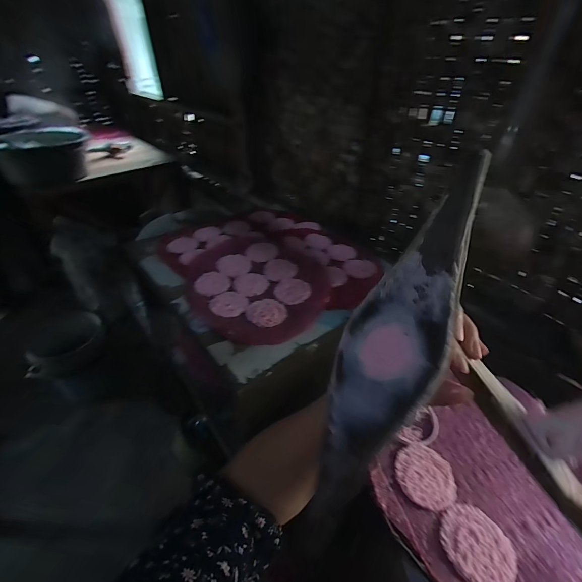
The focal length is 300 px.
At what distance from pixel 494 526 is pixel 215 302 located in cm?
57.1

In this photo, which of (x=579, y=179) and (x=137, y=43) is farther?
(x=137, y=43)

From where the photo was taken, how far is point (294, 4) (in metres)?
0.934

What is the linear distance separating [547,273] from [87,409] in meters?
1.797

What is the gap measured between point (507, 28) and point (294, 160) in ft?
2.453

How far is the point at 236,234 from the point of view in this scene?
0.893 meters

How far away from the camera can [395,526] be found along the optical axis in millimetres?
380

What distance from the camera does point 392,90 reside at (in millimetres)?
797

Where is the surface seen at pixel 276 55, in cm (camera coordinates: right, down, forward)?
(-4.7, -77.6, 100.2)

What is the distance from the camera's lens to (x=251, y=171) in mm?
1327

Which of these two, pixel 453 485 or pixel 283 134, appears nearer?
pixel 453 485

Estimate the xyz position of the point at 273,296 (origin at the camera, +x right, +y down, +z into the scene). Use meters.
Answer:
(-0.040, 0.013, 0.676)

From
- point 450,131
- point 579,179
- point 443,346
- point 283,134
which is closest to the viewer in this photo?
point 443,346

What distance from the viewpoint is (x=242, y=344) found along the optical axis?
0.571 m

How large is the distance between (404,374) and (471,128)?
30.67 inches

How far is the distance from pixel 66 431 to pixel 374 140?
174.2 centimetres

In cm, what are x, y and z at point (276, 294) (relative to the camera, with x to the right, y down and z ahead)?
(-3.2, 0.7, 68.1)

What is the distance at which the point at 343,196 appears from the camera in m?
1.101

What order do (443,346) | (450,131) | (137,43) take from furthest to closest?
(137,43)
(450,131)
(443,346)

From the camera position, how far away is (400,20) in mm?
729

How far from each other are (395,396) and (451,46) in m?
0.833

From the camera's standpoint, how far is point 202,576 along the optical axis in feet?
0.711

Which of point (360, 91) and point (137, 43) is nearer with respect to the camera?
point (360, 91)
